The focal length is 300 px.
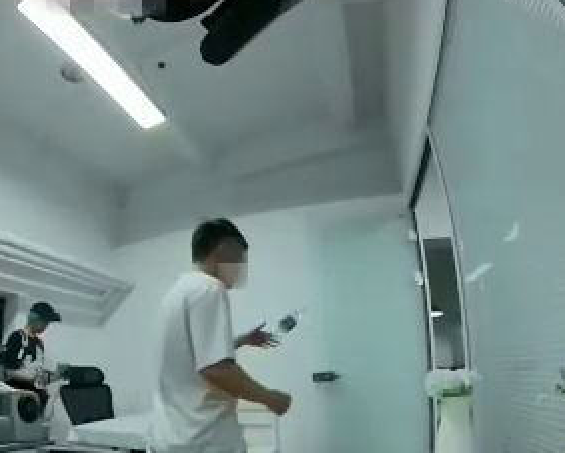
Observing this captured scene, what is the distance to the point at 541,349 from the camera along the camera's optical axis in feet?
2.057

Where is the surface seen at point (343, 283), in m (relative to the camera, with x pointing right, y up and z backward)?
(0.487, -0.433, -2.354)

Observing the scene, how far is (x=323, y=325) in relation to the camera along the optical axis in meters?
2.244

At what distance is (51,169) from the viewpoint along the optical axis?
2.620 m

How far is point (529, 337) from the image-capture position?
2.288 ft

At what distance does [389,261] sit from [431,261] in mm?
389

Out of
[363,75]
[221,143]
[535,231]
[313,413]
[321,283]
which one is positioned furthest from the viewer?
[221,143]

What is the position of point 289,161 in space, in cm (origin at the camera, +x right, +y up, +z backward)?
(6.7, 62.6, -303.8)

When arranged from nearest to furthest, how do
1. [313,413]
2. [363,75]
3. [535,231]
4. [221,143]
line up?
[535,231] → [313,413] → [363,75] → [221,143]

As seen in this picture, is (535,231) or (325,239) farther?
(325,239)

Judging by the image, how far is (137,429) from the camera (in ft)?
4.137

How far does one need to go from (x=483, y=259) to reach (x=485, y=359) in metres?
0.397

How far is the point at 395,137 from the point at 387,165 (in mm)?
264

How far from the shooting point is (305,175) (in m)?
2.918

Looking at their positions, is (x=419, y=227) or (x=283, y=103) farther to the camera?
(x=283, y=103)

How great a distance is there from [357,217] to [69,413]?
2.758 metres

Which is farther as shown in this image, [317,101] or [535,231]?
[317,101]

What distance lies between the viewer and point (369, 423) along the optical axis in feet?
6.027

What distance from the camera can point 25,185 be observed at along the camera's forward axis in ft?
7.609

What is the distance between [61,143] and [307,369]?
3129 mm

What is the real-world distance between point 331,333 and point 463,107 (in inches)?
67.06

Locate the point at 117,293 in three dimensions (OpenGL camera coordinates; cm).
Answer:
(-174.8, -61.0, -290.7)

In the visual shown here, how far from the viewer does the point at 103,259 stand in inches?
118.17
